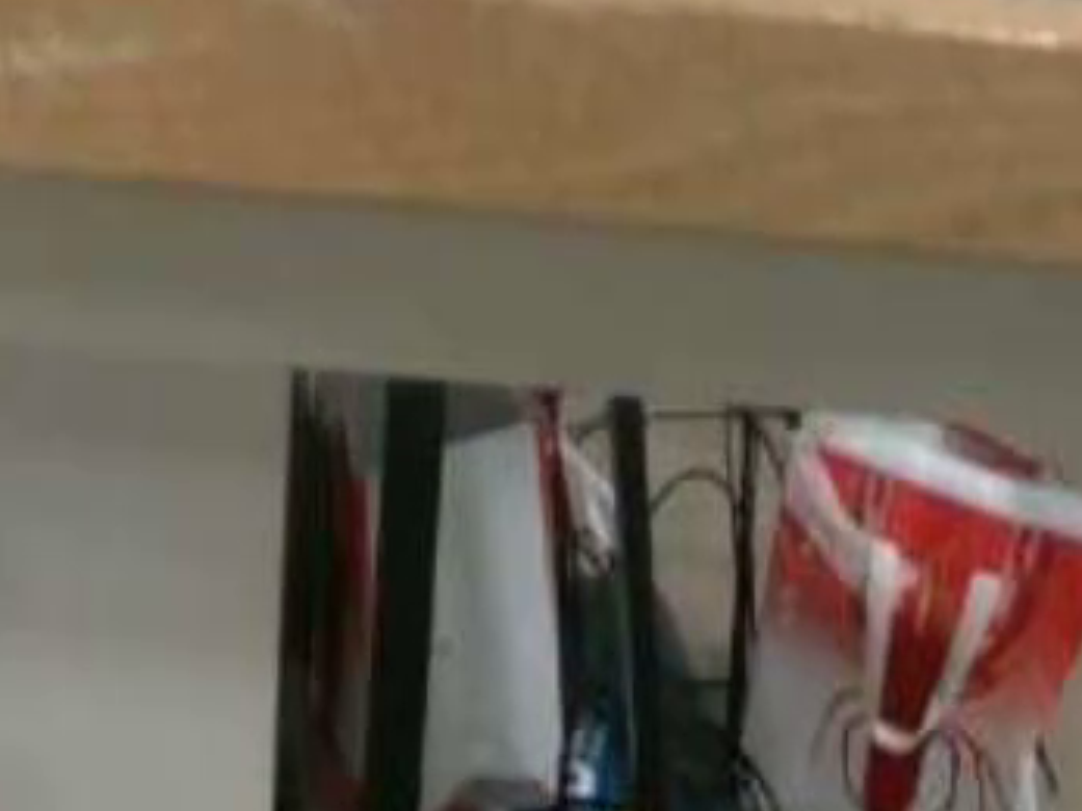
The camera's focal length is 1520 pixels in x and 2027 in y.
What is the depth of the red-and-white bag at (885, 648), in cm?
131.1
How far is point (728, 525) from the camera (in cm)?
195.4
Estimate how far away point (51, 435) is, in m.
0.860
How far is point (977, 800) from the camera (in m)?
1.378
